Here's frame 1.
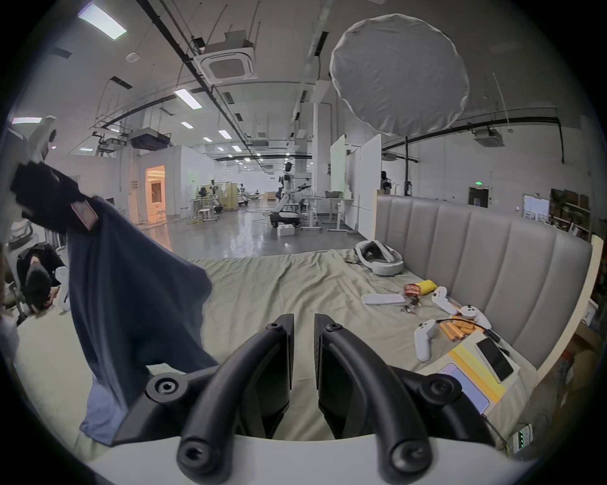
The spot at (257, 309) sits 0.52 m from the camera.
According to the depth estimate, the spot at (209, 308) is 0.50 m from the camera.
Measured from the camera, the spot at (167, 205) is 5.60 m away.
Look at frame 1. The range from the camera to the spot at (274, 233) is 3.77 m.
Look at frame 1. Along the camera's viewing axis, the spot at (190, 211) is 5.96 m out.
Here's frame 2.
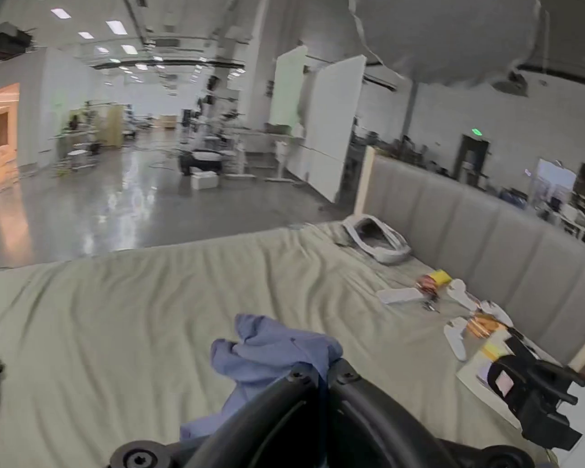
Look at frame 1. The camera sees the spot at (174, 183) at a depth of 5.47 m.
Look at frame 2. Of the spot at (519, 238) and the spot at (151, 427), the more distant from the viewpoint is the spot at (519, 238).
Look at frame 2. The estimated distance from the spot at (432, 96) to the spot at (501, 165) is 3.24 m.
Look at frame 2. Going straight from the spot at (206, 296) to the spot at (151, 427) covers 0.37 m.
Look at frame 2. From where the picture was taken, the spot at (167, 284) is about 0.67 m away.
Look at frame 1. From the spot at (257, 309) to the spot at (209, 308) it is 0.16 m.
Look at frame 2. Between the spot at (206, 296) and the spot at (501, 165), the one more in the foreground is the spot at (206, 296).
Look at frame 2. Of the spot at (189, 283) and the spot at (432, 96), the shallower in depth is the spot at (189, 283).
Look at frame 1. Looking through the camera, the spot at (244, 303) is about 0.55 m away.
